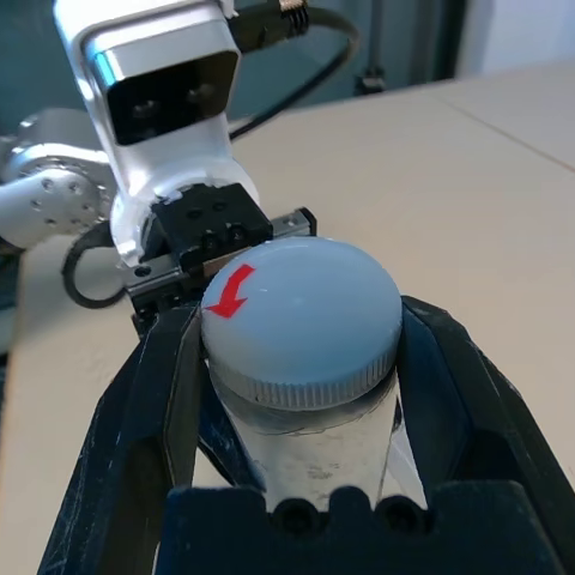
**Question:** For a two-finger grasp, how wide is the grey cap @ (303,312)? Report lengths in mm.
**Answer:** The grey cap @ (303,312): about 48 mm.

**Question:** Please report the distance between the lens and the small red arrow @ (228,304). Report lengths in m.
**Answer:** I'd estimate 0.119 m.

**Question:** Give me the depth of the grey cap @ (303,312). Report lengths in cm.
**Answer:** 11.4 cm or so.

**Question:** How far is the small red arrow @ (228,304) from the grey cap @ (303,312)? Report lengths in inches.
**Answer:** Just about 0.8 in.

